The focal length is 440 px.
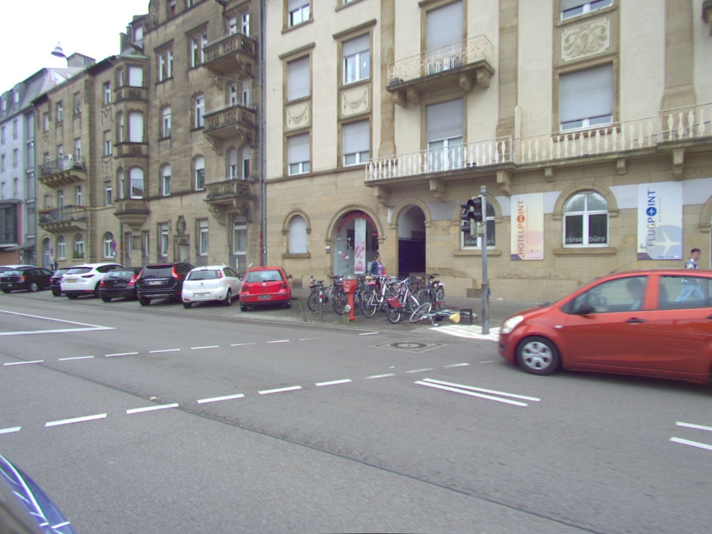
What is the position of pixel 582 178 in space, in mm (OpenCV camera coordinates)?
(7225, -2759, 13837)

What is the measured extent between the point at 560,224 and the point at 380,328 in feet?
24.5

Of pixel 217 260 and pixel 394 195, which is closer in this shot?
pixel 394 195

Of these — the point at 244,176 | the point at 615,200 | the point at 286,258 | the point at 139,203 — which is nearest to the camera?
the point at 615,200

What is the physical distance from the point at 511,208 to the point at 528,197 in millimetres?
676

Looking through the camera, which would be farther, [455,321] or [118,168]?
[118,168]

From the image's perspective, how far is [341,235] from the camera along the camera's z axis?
69.4 ft

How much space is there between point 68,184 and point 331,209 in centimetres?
2637

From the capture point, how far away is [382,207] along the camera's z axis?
18516mm

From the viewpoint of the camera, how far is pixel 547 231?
47.5ft

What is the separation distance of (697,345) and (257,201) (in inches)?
816

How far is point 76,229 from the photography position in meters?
34.1

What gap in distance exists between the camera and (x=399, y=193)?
709 inches

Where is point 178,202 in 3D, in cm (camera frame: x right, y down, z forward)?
(-1087, -384, 2779)

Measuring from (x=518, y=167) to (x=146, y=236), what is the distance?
82.5 ft

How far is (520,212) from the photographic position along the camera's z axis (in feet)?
49.2

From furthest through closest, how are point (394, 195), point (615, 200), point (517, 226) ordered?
point (394, 195), point (517, 226), point (615, 200)

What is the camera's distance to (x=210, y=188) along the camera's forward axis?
948 inches

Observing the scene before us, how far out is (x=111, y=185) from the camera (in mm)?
32998

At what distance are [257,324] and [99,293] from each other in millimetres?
10900

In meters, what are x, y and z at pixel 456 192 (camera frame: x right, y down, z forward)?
(3.79, -2.72, 16.46)

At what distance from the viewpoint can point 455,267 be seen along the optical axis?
16555 millimetres

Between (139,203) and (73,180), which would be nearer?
(139,203)
